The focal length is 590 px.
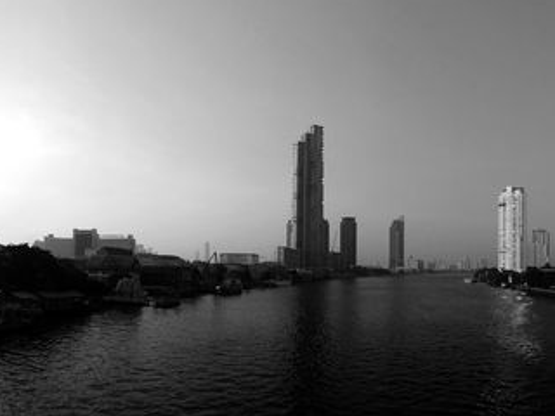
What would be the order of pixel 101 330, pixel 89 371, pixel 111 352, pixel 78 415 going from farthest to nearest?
pixel 101 330
pixel 111 352
pixel 89 371
pixel 78 415

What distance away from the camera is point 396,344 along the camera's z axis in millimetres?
59609

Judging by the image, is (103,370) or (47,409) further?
(103,370)

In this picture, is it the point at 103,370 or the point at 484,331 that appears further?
the point at 484,331

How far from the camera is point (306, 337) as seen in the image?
215ft

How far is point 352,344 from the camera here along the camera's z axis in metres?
60.3

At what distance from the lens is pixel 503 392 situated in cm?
3886

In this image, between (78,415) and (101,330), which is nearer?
(78,415)

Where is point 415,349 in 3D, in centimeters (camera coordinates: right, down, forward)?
(1298, 1341, 5635)

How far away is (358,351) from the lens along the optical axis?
55.7 metres

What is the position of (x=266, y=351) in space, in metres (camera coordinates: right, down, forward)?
(-1.10, 13.47, 55.62)

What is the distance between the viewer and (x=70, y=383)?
39.4 m

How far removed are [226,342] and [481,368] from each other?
24860 mm

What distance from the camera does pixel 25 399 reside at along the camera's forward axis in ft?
115

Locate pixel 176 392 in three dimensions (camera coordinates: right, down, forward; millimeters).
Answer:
(-6476, 11779, 37572)

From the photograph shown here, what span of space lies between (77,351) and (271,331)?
80.4 feet

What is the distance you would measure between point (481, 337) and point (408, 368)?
24.1 metres

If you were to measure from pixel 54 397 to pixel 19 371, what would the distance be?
9.40m

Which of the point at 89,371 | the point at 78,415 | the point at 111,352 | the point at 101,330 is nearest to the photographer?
the point at 78,415

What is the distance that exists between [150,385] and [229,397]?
627cm

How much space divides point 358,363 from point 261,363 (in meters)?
8.04

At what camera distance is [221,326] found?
245 feet

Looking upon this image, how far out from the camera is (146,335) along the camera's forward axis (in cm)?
6437
